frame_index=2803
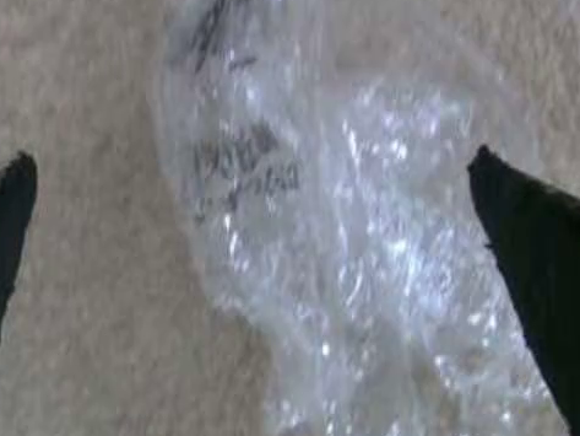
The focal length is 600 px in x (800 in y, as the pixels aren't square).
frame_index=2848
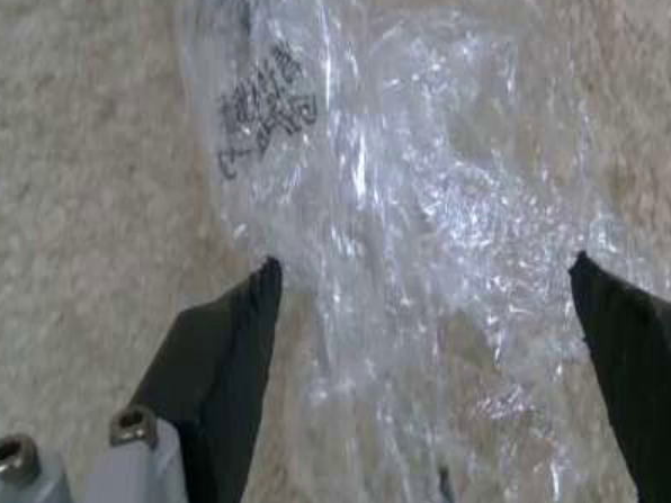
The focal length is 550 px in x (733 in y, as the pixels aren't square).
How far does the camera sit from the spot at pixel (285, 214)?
approximately 0.149 m
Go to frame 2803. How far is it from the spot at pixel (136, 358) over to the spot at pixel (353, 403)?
approximately 0.060 m
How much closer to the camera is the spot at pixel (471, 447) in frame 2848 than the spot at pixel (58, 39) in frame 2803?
0.032 m
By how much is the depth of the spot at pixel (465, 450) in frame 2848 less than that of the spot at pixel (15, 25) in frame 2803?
0.030 m
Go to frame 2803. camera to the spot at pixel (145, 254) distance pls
approximately 0.168 m
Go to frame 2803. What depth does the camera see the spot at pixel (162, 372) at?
approximately 0.162 m
